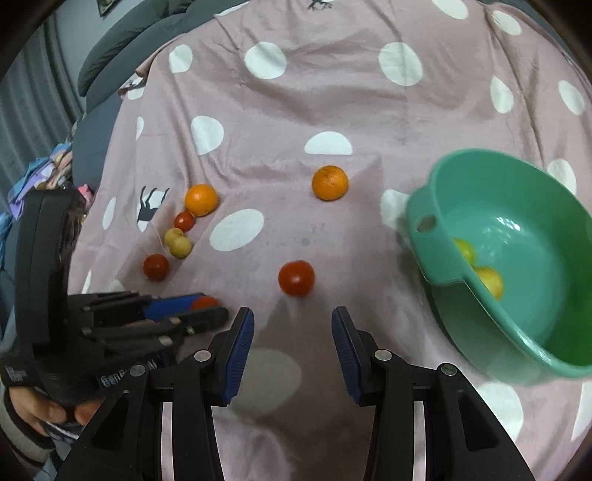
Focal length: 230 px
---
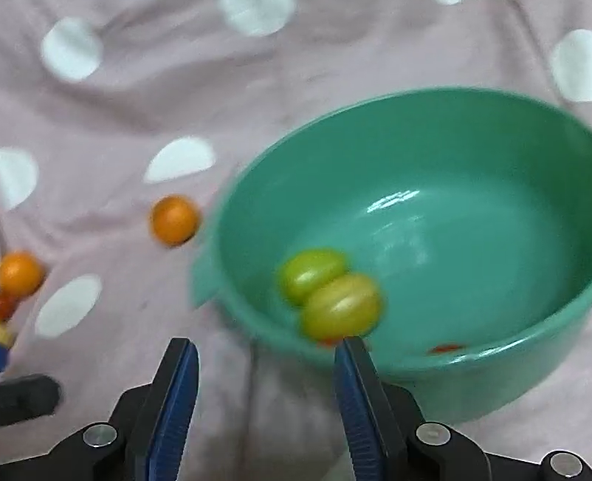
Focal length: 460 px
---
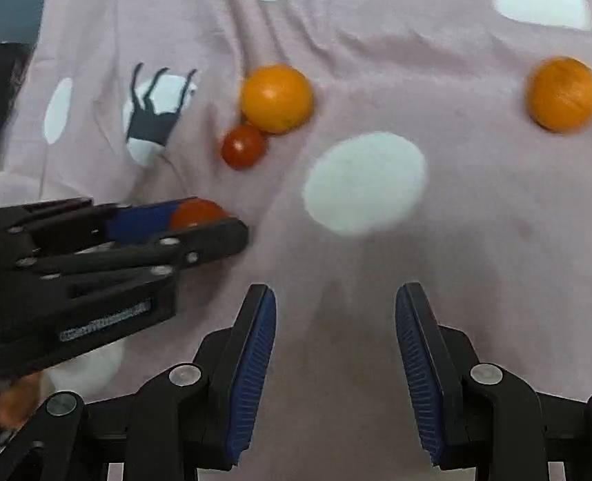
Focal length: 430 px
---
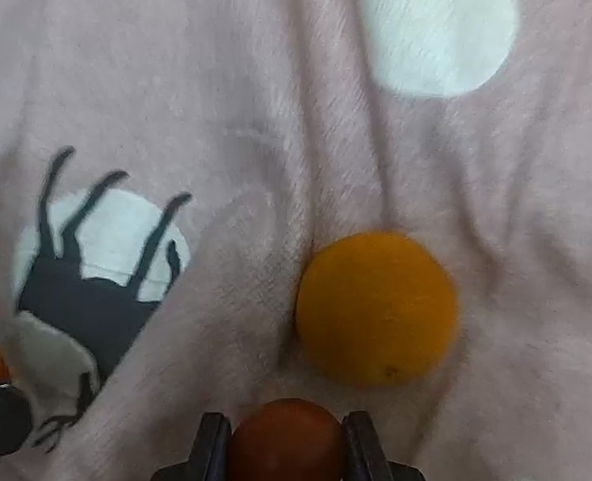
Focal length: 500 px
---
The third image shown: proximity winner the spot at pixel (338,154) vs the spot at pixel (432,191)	spot at pixel (432,191)
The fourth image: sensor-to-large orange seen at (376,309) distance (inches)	4.8
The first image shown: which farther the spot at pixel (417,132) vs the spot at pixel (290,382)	spot at pixel (417,132)
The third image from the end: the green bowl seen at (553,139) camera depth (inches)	8.6
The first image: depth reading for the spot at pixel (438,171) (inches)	5.0
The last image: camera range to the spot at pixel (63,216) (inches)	6.0
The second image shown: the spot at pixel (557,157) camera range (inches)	8.7
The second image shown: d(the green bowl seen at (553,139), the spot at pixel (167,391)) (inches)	9.1
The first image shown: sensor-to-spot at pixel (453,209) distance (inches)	6.5
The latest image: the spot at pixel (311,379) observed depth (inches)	5.6
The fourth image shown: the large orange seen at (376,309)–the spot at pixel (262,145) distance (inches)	2.3
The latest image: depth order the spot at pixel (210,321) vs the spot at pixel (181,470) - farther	spot at pixel (210,321)
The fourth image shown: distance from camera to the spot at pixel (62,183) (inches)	6.1
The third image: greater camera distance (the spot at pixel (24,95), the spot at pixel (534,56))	spot at pixel (24,95)
